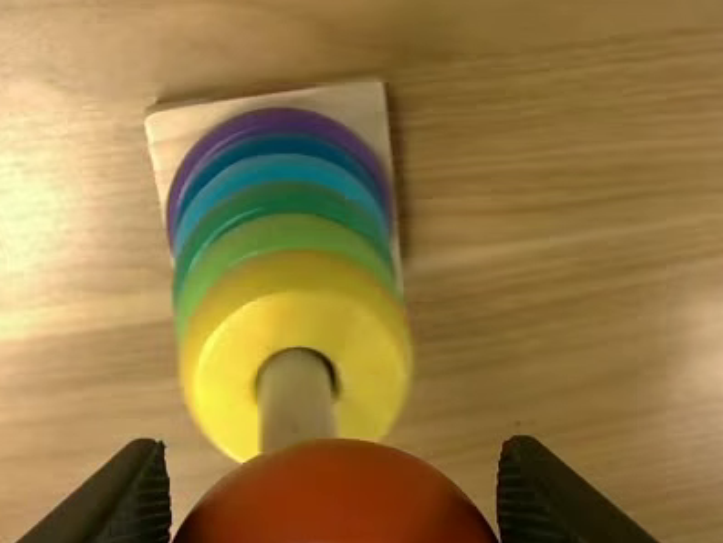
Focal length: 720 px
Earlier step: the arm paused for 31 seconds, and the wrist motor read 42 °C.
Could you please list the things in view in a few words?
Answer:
Coloured rings, wooden peg and base, red-orange rounded object, gripper fingers, wooden surface
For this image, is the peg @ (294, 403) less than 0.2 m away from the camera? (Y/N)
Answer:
Y
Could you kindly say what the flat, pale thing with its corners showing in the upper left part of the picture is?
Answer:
It is the square wooden base of a stacking toy.
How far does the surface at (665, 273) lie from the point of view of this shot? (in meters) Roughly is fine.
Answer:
0.31
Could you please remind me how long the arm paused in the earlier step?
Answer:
The arm paused for 31 seconds.
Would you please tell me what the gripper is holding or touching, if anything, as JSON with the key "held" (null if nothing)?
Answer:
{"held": "red-orange rounded object"}
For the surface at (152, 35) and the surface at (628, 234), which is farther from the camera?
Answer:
surface at (628, 234)
